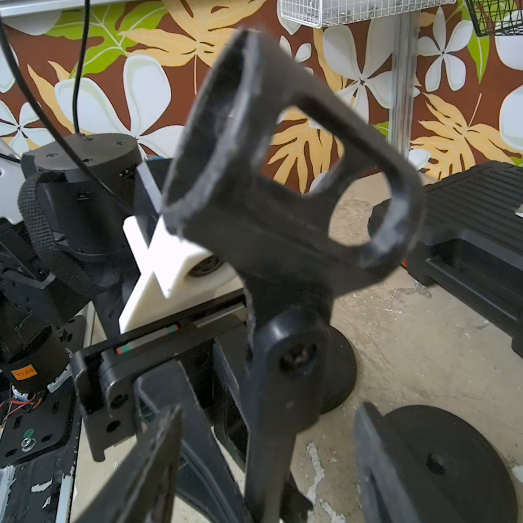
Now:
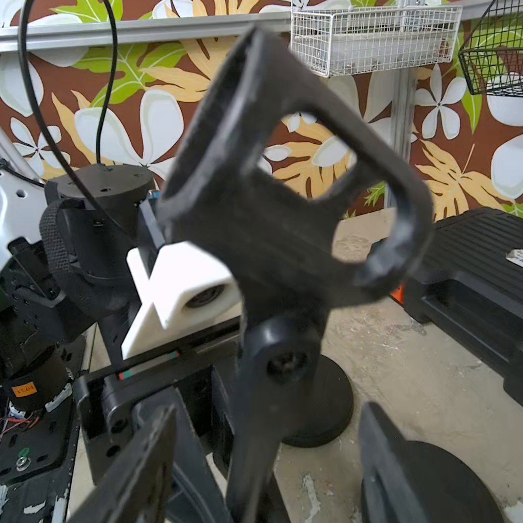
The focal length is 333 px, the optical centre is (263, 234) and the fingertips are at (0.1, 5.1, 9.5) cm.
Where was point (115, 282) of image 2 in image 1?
[106, 257]
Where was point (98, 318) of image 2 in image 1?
[91, 297]
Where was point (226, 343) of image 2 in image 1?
[228, 317]
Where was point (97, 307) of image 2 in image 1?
[89, 286]
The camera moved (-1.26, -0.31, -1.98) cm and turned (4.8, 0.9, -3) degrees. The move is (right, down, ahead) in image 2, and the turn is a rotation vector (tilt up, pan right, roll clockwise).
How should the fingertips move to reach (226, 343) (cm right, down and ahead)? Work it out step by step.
Match in image 1: (228, 317)
Lens distortion: small
Without the rotation = (228, 317) rotated by (-4.8, -0.9, 3) degrees = (217, 345)
Disparity in x = 217 - 226 = -9 px, too small to triangulate
Depth by eye: about 18.8 cm
Right of the camera: about -2.1 cm
Down from the camera: about 5.7 cm
Offset = (right, down, depth) - fingertips = (-2.1, 5.7, 18.8) - (0.1, 5.1, 9.5) = (-2.2, 0.6, 9.3) cm
Would the fingertips close on that exact spot? no
